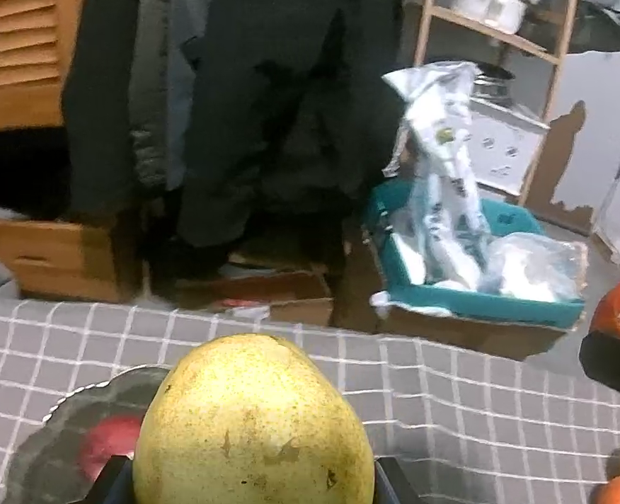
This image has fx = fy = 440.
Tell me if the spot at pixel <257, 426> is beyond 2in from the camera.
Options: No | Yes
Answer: Yes
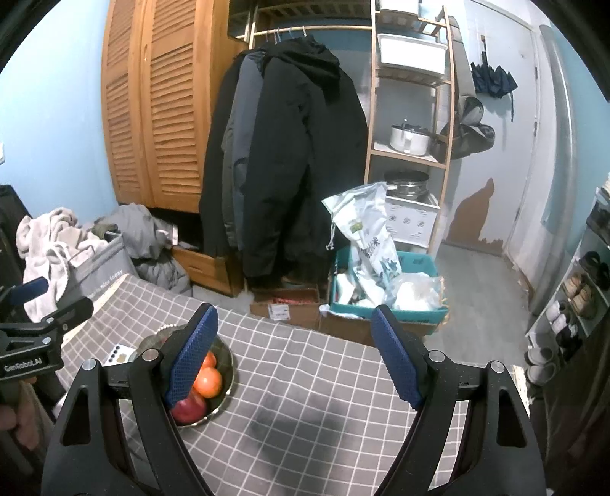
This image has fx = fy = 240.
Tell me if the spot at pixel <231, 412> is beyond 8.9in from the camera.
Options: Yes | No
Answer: Yes
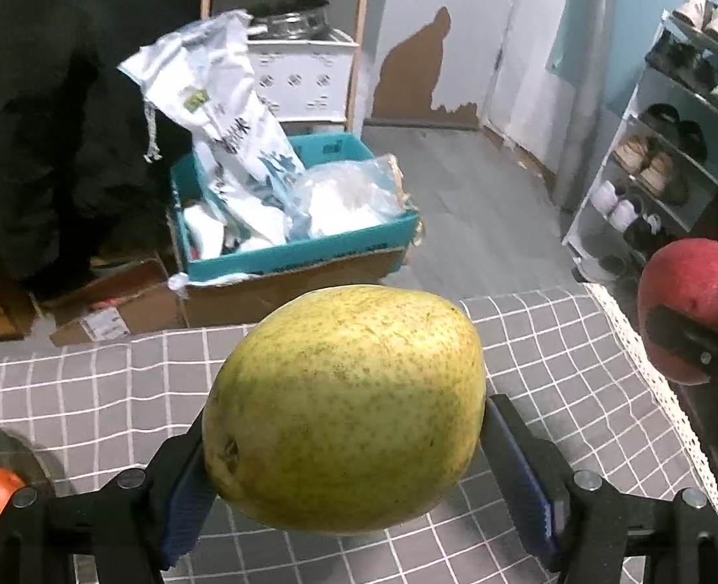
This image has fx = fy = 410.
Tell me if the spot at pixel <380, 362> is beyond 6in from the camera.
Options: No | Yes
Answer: No
